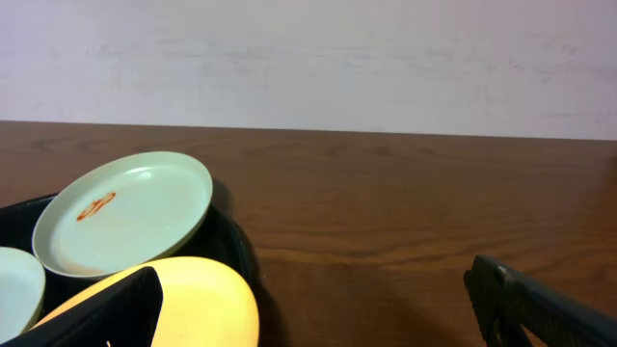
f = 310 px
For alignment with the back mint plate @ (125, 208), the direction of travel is left.
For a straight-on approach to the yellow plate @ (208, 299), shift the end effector three inches left and five inches down.
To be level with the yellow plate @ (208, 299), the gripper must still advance four inches.
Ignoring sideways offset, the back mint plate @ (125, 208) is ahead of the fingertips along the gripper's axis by nine inches.
